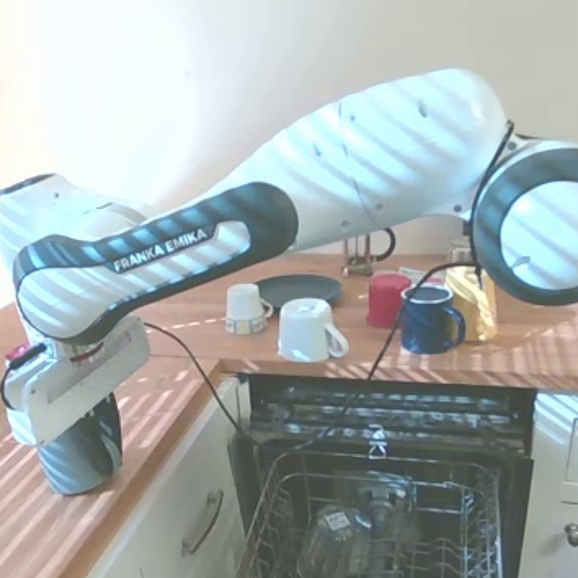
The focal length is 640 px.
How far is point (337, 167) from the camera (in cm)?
48.5
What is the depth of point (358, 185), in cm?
48.8
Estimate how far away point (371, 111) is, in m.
0.479
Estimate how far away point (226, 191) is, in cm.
49.3
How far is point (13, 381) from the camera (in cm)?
64.9
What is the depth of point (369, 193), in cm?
49.0
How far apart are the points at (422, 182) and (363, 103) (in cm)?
7.5
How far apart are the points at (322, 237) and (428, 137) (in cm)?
11.0
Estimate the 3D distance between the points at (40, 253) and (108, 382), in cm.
24.8
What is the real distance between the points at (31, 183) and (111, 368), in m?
0.231
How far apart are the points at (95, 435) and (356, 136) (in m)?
0.463
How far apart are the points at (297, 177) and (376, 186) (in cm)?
6.0
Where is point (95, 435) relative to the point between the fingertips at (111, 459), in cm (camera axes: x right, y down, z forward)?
-1.0, -3.6, -4.0
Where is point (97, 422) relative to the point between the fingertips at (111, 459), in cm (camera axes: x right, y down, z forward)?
-0.7, -5.2, -4.5
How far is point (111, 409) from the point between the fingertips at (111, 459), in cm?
7.0
